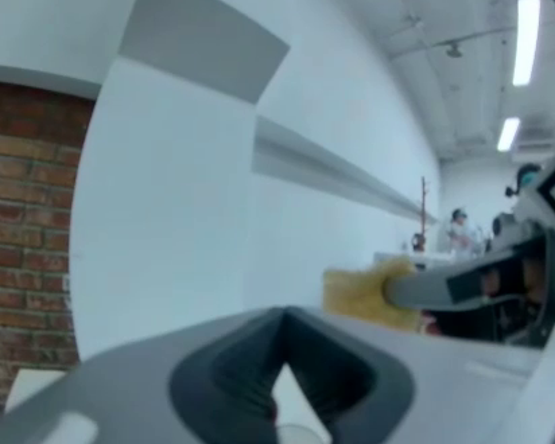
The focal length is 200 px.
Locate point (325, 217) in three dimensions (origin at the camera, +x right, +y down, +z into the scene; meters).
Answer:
(0.269, -0.025, 1.122)

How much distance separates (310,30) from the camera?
2.579 ft

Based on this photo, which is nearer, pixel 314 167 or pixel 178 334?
pixel 178 334

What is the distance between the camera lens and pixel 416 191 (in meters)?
2.090

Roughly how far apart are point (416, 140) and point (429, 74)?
2.920 feet

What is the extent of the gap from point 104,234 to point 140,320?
0.672ft

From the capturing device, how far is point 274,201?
2.853 feet

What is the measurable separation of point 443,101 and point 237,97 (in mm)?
3417

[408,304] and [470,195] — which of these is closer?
[408,304]

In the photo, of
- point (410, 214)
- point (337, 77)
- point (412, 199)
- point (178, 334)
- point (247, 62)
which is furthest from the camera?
point (410, 214)

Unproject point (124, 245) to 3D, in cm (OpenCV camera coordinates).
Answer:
(-31.8, 5.3, 36.7)

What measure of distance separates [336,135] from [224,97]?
60.8 cm

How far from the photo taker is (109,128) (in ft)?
1.076

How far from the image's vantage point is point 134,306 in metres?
0.379

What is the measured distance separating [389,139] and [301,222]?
3.802ft

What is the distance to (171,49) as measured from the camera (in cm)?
35.0

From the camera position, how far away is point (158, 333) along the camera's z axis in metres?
0.410

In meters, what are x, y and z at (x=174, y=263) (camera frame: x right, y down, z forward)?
(-0.236, 0.097, 0.436)

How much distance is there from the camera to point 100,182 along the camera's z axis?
0.329 meters

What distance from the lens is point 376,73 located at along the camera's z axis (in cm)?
135.9

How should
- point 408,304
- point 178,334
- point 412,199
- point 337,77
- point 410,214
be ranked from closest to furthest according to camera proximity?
point 178,334, point 408,304, point 337,77, point 412,199, point 410,214

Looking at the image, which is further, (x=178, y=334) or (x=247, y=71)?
(x=247, y=71)

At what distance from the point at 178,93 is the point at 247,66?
19.8 centimetres
